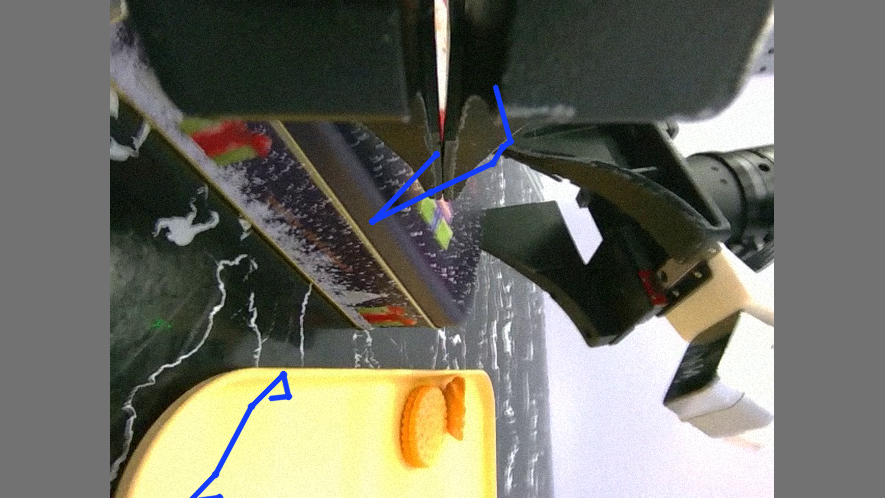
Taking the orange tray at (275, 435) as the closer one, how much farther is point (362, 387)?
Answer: 5.4 cm
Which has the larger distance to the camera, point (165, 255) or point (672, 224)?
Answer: Point (672, 224)
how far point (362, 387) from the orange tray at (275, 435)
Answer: 5.9 cm
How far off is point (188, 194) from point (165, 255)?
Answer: 2.3 cm
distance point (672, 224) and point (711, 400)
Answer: 7.0 cm
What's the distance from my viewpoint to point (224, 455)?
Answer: 13.8 cm
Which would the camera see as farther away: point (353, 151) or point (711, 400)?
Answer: Point (711, 400)
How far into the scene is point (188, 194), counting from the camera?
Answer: 14.0 cm
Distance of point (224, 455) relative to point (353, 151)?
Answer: 11.3 cm
